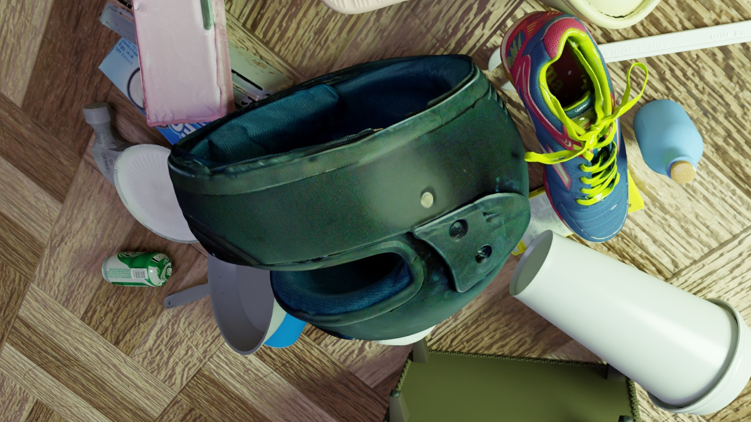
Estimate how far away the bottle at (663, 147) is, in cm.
48.0
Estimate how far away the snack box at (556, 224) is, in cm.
59.2
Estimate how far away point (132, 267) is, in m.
0.801
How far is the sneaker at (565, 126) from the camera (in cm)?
47.6
